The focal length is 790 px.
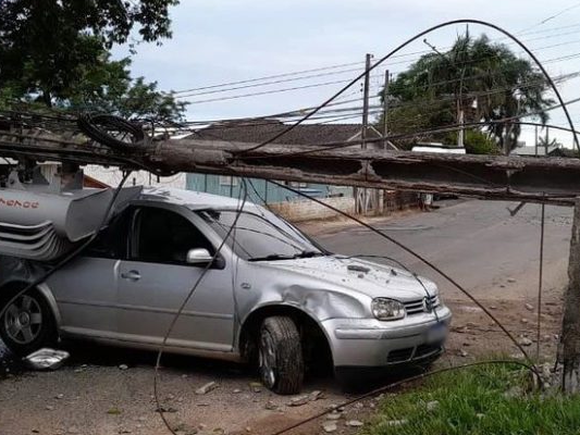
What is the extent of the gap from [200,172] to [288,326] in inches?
58.0

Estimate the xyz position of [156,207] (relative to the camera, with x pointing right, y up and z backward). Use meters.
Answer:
(-1.28, 0.10, -7.49)

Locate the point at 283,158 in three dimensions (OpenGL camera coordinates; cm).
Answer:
(-5, 48, -631)

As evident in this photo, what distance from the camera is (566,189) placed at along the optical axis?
18.7 feet

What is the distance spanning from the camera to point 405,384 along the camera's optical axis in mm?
6629

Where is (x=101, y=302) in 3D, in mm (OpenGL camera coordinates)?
(-1762, -800, -7341)

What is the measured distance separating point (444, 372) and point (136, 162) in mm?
3179

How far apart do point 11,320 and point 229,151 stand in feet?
10.6

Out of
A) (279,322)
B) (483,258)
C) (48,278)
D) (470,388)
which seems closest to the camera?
(470,388)

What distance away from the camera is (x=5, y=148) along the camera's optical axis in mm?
7393

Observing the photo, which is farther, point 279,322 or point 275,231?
point 275,231

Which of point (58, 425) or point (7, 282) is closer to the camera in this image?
point (58, 425)

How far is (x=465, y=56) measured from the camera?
33.3m

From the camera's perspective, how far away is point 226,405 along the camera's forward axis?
6.20 m

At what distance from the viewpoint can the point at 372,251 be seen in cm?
1838

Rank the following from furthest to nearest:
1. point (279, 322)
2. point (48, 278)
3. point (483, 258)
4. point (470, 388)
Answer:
point (483, 258) → point (48, 278) → point (279, 322) → point (470, 388)

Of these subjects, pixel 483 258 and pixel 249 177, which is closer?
pixel 249 177

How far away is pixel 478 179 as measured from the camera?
5.86 meters

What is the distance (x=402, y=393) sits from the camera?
6328 millimetres

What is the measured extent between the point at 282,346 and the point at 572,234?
2.40m

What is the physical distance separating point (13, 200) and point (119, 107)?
2.58m

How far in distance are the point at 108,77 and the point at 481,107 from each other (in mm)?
20449

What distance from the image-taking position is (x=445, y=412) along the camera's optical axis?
4.97 m
